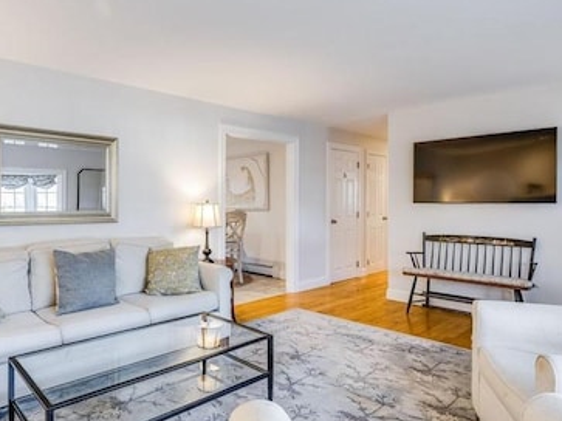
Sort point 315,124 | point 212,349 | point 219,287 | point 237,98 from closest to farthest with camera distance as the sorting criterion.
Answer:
point 212,349 < point 219,287 < point 237,98 < point 315,124

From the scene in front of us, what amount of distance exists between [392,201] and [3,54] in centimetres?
452

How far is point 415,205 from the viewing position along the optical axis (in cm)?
517

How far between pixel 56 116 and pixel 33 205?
0.76 metres

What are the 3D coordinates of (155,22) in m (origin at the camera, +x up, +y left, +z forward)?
(1.16, 0.78, 2.27)

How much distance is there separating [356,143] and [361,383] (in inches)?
172

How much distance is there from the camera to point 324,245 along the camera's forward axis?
586cm

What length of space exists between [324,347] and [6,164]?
2.91 m

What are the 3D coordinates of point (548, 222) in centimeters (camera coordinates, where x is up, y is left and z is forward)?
(-10, -248, 444)

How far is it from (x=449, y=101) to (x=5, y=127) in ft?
14.8

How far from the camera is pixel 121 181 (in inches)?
135

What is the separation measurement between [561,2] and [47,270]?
358 centimetres

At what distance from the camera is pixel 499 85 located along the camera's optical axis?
14.1 feet

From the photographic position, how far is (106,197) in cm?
329

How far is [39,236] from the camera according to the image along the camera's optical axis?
9.39ft

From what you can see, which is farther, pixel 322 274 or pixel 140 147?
pixel 322 274

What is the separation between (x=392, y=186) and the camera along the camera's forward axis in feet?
17.5

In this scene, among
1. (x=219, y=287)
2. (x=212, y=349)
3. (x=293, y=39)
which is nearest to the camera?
(x=212, y=349)

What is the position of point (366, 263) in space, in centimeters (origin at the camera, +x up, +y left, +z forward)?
(-86, -130, 693)

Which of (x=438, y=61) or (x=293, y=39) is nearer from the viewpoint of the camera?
(x=293, y=39)

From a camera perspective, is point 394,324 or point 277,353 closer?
point 277,353

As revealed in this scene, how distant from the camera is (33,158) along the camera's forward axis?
9.18 ft

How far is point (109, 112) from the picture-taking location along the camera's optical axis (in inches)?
130
